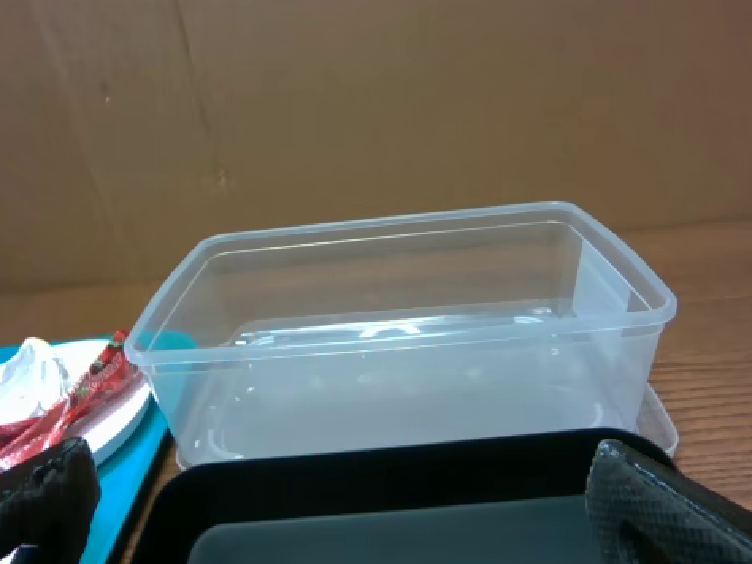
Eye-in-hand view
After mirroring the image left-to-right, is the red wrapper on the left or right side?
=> right
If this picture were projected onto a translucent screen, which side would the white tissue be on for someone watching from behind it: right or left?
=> right
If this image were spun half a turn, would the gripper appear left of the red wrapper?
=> yes
